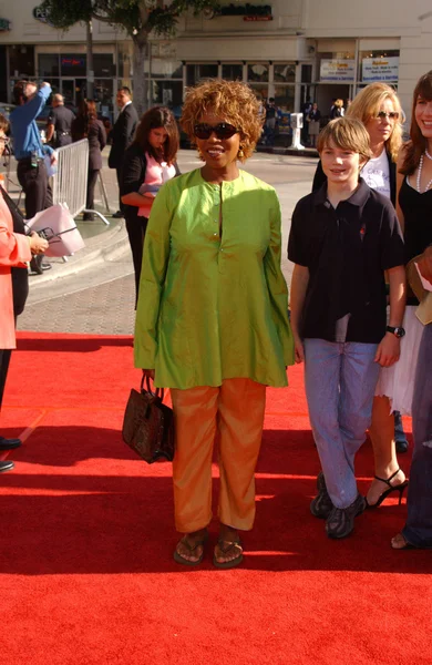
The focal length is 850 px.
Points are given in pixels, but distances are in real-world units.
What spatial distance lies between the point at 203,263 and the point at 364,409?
3.41 feet

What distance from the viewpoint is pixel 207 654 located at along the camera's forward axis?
10.3 feet

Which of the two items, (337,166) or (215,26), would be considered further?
(215,26)

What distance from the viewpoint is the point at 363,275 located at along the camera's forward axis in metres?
3.75

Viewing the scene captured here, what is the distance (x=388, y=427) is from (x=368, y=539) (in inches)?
23.7

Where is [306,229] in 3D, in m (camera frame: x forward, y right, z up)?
(3.78, 0.40, 0.45)

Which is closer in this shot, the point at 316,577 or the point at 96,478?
the point at 316,577

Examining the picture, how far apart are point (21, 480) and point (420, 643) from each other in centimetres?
237

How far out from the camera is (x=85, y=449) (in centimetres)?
509

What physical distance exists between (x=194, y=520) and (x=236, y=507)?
201mm

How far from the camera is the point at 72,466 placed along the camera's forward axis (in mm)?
4859

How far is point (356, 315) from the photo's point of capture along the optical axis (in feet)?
12.3

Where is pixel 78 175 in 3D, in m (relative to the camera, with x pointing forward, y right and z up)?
(12.57, -2.03, 2.31)

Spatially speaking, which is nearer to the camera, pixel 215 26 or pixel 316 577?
pixel 316 577

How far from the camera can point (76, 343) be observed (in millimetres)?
7480

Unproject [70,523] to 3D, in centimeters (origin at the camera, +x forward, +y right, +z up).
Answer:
(417, -71, -94)

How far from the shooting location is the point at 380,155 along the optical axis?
4.59 m

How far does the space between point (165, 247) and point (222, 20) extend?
3872cm

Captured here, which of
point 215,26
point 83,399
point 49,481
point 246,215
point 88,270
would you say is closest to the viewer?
point 246,215

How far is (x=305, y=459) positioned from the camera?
4.99m

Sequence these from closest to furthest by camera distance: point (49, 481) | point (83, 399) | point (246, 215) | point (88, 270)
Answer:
1. point (246, 215)
2. point (49, 481)
3. point (83, 399)
4. point (88, 270)

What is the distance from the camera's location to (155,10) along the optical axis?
35.9m

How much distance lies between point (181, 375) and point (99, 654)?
1151mm
